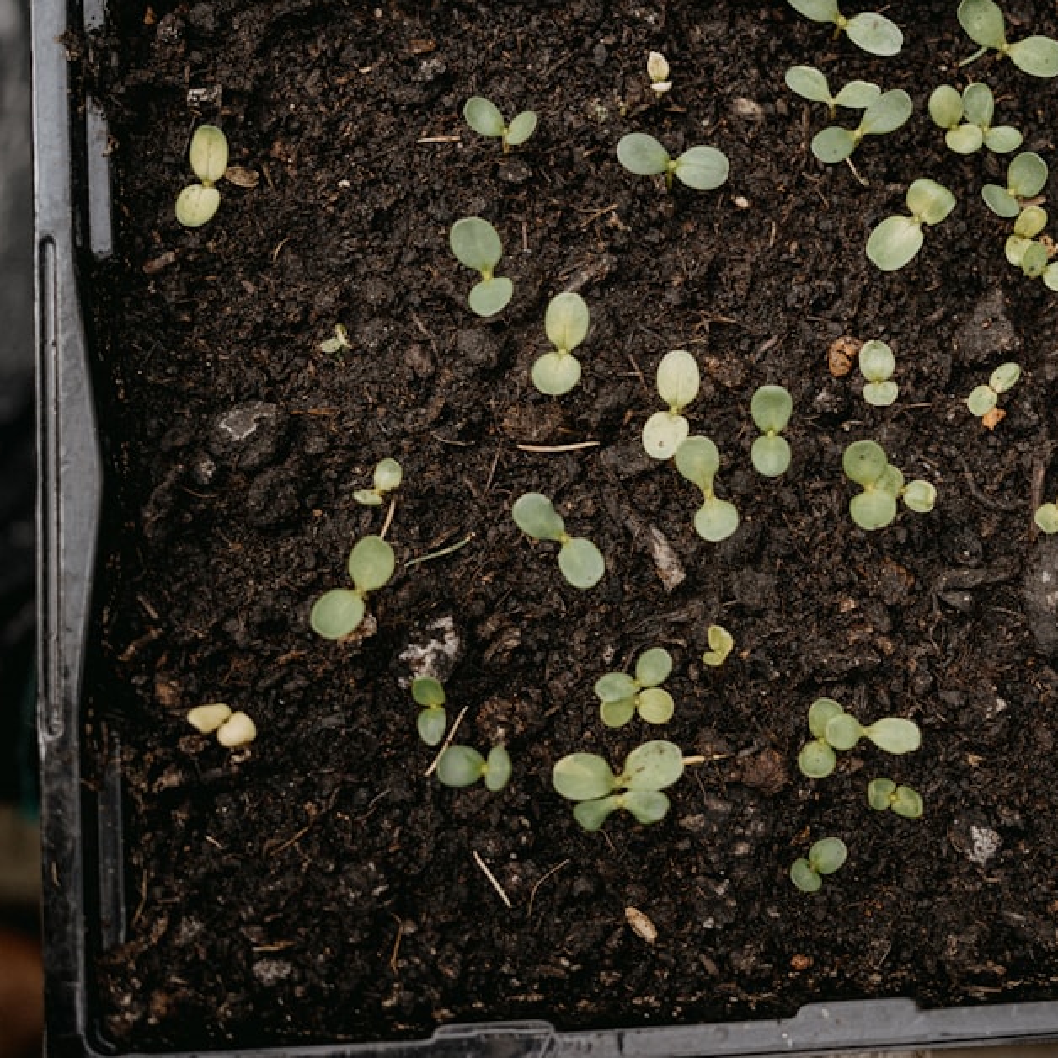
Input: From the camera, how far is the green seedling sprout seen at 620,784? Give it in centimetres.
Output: 37.9 cm
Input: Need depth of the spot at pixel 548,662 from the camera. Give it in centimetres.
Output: 39.3 cm
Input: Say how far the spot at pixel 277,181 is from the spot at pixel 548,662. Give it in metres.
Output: 0.131 m
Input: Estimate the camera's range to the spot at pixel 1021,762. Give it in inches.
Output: 15.6 in
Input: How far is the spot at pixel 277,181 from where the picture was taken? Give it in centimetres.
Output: 39.7 cm
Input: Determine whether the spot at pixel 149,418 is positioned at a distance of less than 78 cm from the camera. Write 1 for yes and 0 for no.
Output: 1
